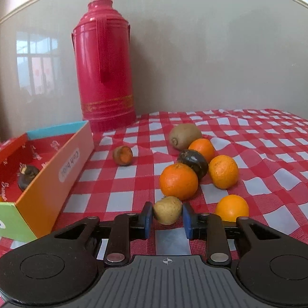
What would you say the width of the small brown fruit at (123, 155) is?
~3.1 centimeters.
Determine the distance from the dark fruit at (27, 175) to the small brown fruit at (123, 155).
~15.1 centimeters.
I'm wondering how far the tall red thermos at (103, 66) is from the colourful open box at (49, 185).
~28.5 centimeters.
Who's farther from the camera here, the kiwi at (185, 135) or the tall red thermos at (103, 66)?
The tall red thermos.
